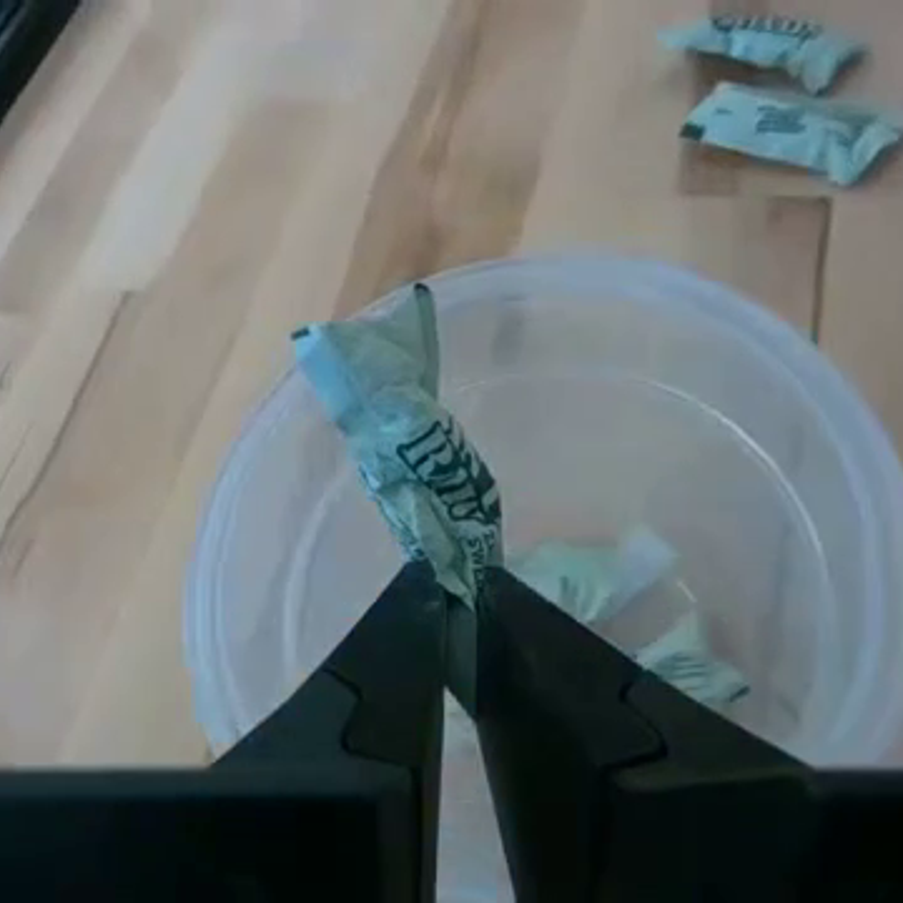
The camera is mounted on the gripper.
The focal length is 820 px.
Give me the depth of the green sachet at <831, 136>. 23.0 centimetres
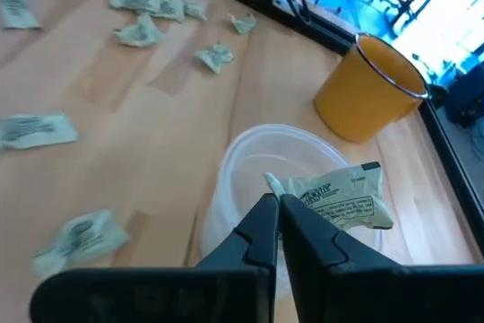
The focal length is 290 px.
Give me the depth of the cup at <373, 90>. 31.8 centimetres
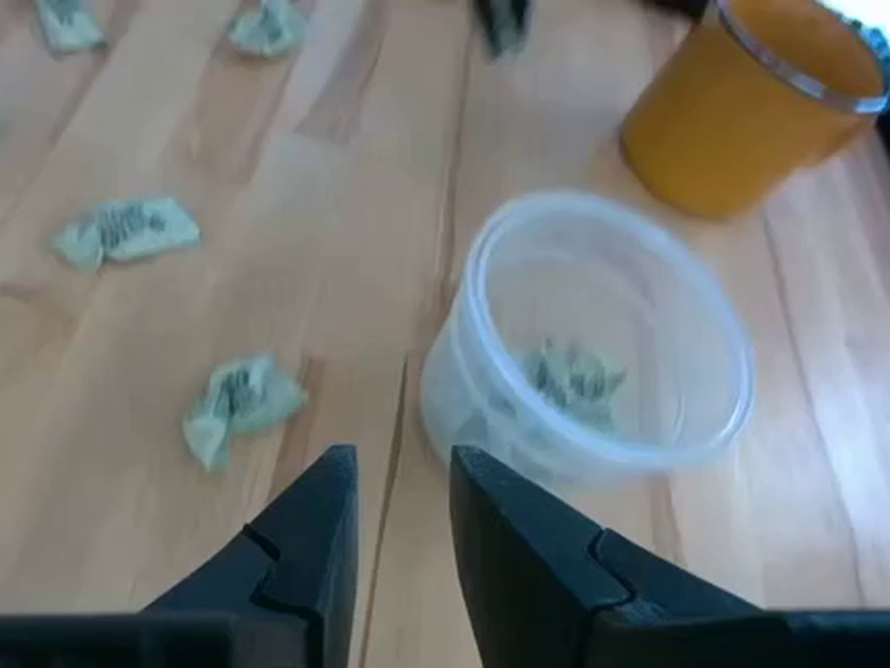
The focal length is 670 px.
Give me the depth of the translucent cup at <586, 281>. 27.0 centimetres
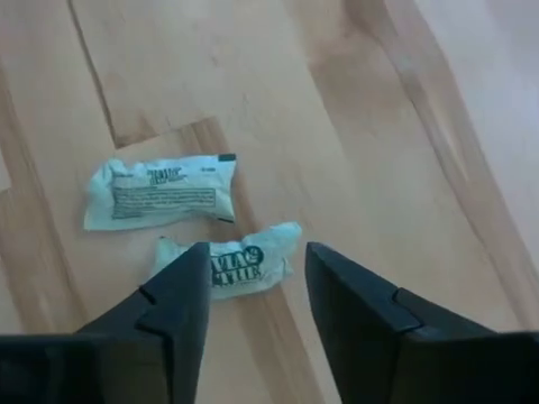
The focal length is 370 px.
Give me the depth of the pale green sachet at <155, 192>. 13.9 centimetres
